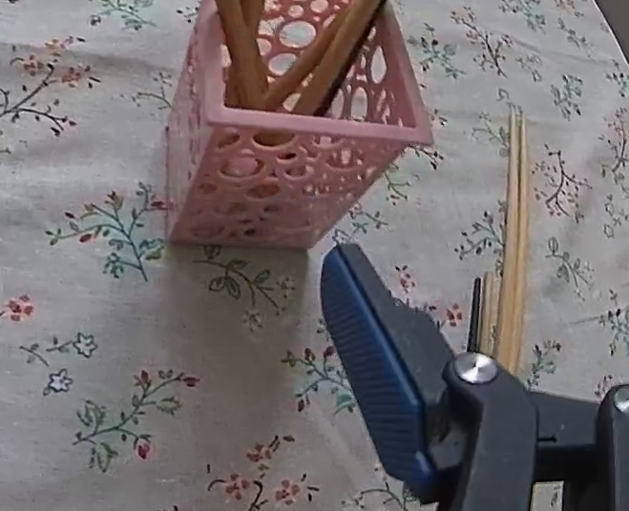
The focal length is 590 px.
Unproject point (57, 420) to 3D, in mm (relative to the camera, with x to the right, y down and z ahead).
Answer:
(-92, 67, 203)

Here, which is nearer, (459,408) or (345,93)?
(459,408)

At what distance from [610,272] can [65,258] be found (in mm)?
316

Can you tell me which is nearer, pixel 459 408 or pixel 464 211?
pixel 459 408

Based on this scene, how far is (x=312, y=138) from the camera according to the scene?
18.5cm

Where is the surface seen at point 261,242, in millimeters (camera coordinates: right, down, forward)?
(-24, -6, 261)

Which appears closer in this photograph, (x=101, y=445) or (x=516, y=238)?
(x=101, y=445)

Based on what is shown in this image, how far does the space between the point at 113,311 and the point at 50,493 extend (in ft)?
0.261

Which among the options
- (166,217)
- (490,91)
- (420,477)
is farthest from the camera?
(490,91)

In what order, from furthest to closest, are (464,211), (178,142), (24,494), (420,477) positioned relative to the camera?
(464,211) > (178,142) > (24,494) > (420,477)

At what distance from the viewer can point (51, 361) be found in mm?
210

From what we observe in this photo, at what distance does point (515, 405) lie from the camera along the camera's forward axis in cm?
8.2

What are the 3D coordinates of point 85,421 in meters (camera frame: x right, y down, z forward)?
(-0.082, 0.067, 0.208)

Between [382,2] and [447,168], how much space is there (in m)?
0.139

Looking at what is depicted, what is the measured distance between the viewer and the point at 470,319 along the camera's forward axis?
0.294m

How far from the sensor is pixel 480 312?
0.297m

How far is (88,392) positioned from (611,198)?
0.344m

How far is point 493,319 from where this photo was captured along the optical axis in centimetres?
29.9

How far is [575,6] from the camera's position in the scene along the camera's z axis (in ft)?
1.503

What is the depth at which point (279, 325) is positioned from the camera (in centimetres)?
25.5

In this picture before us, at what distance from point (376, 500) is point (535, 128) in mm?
253

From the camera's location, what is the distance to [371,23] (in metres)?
0.208

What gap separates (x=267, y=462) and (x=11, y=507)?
100 mm
